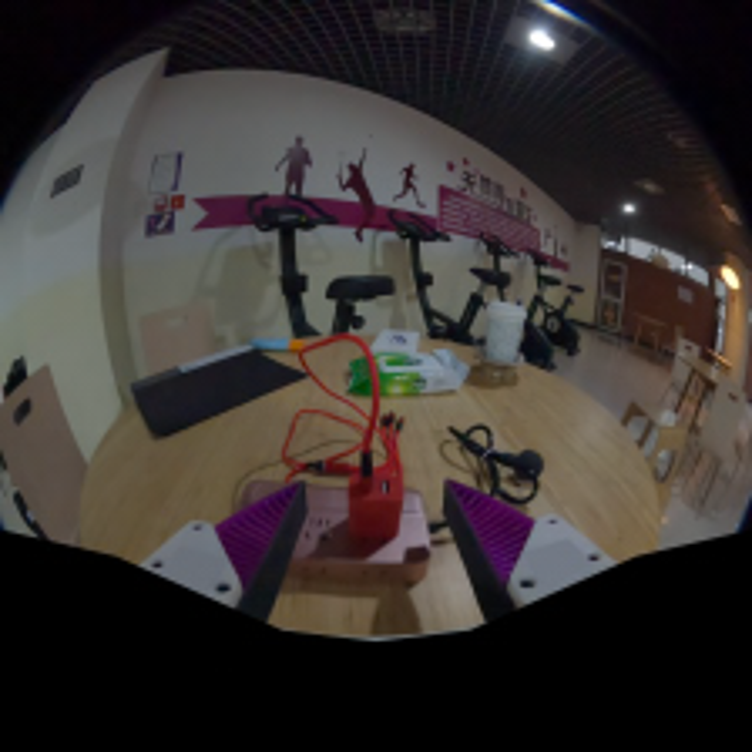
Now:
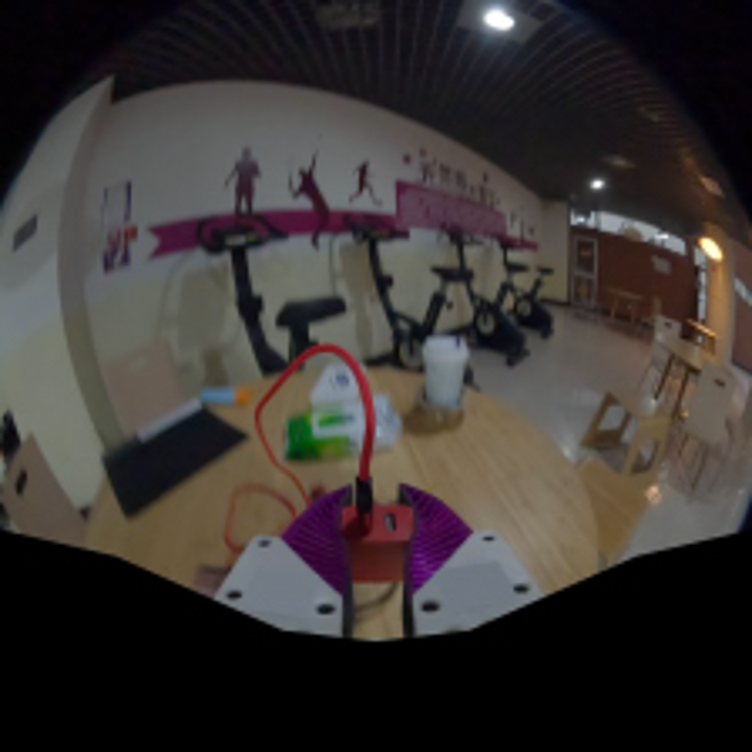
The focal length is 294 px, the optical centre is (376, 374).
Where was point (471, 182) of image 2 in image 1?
[509, 196]
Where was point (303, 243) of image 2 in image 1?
[347, 234]
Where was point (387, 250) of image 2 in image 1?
[428, 250]
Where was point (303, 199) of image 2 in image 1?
[351, 192]
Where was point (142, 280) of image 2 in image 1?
[185, 248]
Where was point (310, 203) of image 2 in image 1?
[357, 196]
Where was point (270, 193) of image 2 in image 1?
[319, 182]
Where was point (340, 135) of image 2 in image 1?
[389, 136]
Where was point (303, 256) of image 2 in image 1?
[347, 247]
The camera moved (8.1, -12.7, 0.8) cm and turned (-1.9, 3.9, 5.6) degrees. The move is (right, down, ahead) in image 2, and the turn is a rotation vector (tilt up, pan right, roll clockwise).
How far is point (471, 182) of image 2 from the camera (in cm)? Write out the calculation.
Match in image 1: (509, 196)
Lens distortion: too large to triangulate
Depth by eye: about 322.4 cm
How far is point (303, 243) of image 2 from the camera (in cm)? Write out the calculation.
Match in image 1: (347, 234)
Lens distortion: too large to triangulate
Depth by eye: about 203.5 cm
